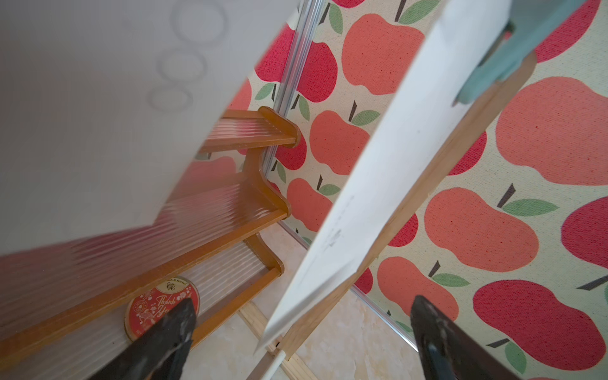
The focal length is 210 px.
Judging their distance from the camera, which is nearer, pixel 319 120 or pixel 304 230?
pixel 319 120

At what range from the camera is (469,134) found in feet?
0.47

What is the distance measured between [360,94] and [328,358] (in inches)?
20.55

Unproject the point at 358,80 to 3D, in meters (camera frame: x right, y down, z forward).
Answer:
(0.136, -0.231, 0.496)

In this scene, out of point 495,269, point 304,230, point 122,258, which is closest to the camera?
point 122,258

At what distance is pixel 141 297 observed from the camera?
1.048 feet

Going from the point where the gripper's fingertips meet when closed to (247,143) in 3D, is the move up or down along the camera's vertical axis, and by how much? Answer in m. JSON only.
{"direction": "up", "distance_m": 0.106}

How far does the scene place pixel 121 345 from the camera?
30.6 centimetres

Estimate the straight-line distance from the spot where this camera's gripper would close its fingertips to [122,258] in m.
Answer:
0.26

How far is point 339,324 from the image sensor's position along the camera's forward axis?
45.9 cm

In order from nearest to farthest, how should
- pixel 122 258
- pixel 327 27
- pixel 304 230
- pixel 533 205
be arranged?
pixel 122 258 < pixel 533 205 < pixel 327 27 < pixel 304 230

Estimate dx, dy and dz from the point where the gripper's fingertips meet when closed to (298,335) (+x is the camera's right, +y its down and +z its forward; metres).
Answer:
(-0.002, 0.159, 0.224)

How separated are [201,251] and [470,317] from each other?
57.5 centimetres

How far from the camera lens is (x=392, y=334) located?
0.49 metres

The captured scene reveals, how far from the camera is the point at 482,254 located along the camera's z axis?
0.43 m

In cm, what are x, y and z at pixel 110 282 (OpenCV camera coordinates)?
(-20.4, 9.7, 22.8)

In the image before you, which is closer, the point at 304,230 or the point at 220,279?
the point at 220,279

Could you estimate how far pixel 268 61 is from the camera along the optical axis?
20.35 inches

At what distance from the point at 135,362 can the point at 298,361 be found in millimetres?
383

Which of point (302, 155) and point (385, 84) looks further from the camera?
point (302, 155)

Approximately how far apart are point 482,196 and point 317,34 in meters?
0.50

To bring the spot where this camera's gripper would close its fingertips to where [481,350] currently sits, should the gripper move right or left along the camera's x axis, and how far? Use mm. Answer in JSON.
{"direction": "right", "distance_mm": 56}

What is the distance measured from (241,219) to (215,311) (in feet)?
0.54

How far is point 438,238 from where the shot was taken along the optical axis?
1.546ft

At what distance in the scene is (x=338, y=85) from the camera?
0.52 m

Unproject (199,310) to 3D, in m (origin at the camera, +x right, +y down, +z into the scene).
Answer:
(-0.178, 0.206, 0.377)

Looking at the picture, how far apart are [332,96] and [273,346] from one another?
0.52 metres
